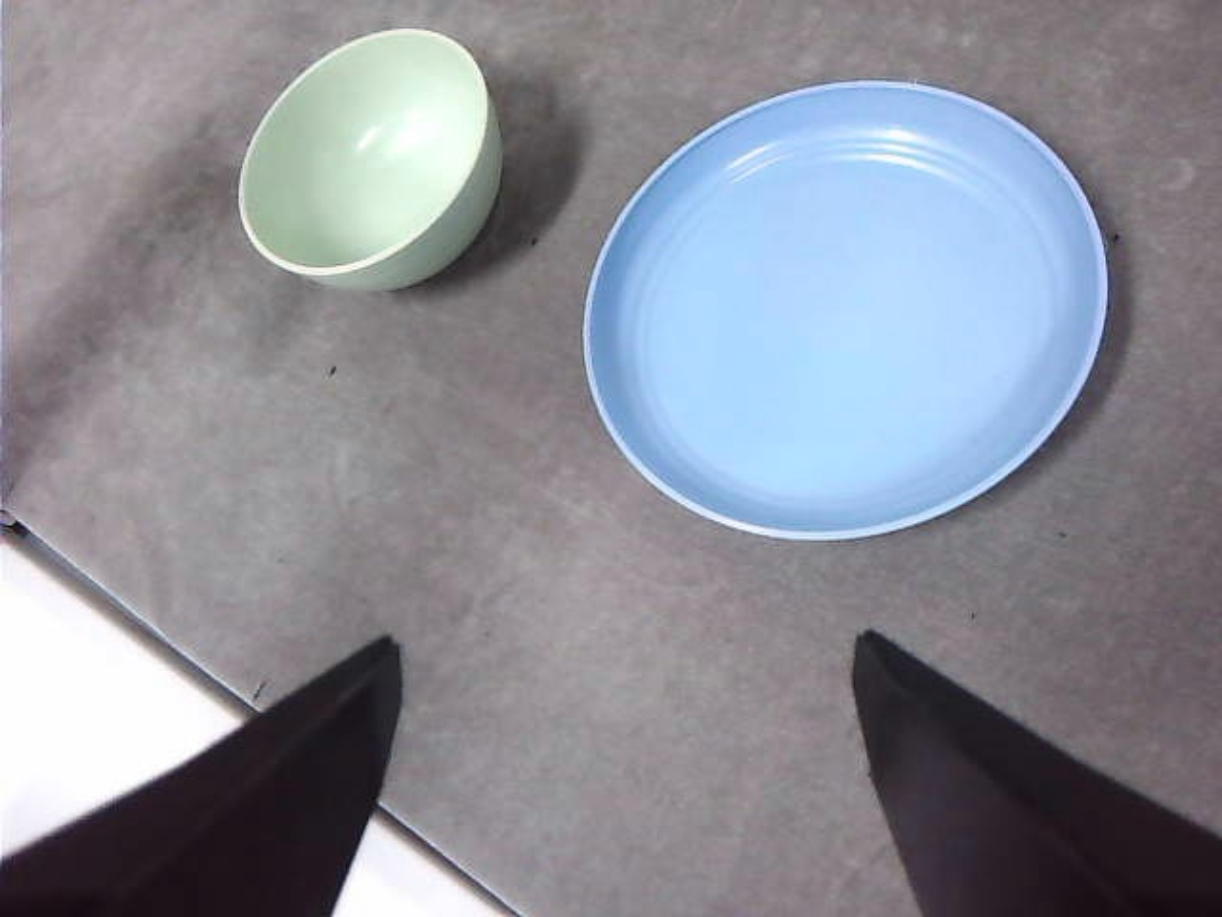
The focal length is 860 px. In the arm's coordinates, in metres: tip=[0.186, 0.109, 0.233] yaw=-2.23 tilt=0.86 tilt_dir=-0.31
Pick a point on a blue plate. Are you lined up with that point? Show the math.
Blue plate: at (846, 304)
Where the gripper would land if lowered vertically: (839, 772)
Gap right in the image ~ 0.022 m
Gap up in the image ~ 0.181 m
Image right, in the arm's axes = (cos(yaw), sin(yaw)) = (cos(-2.23), sin(-2.23)) = (-0.612, -0.790)
Image up, in the arm's axes = (-sin(yaw), cos(yaw)) = (0.790, -0.612)
Move = gap right * image right + gap up * image up = 0.022 * (-0.612, -0.790) + 0.181 * (0.790, -0.612) = (0.130, -0.128) m
New position = tip + move = (0.186, 0.109) + (0.130, -0.128) = (0.316, -0.019) m
Distance to move = sqrt(0.130**2 + (-0.128)**2) = 0.182 m
Lined up (within 0.02 m)? 0.182 >= 0.02, so no
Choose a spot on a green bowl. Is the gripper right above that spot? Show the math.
Green bowl: at (371, 170)
Where the gripper would land if lowered vertically: (839, 772)
Gap right in the image ~ -0.213 m
Gap up in the image ~ 0.301 m
Image right, in the arm's axes = (cos(yaw), sin(yaw)) = (cos(-2.23), sin(-2.23)) = (-0.612, -0.790)
Image up, in the arm's axes = (-sin(yaw), cos(yaw)) = (0.790, -0.612)
Move = gap right * image right + gap up * image up = -0.213 * (-0.612, -0.790) + 0.301 * (0.790, -0.612) = (0.368, -0.016) m
New position = tip + move = (0.186, 0.109) + (0.368, -0.016) = (0.554, 0.093) m
Distance to move = sqrt(0.368**2 + (-0.016)**2) = 0.368 m
Lined up (within 0.02 m)? 0.368 >= 0.02, so no
